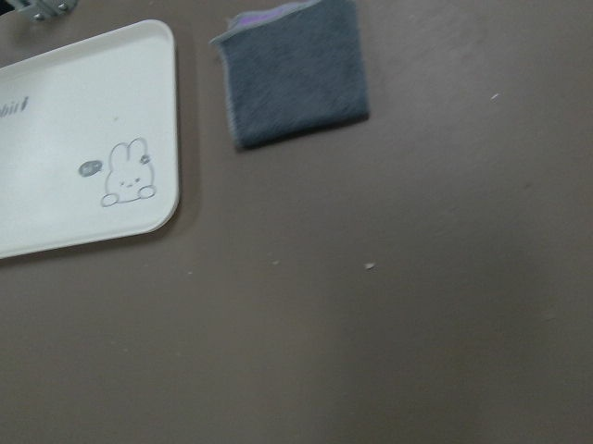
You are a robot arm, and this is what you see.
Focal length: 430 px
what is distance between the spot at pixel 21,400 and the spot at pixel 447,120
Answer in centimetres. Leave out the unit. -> 45.7
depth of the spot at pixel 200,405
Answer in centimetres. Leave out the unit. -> 35.0
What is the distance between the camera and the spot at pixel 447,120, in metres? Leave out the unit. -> 0.341
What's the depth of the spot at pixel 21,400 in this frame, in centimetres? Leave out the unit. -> 40.0
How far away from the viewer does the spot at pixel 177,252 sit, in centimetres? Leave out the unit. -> 38.6
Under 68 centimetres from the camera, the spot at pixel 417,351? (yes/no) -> yes
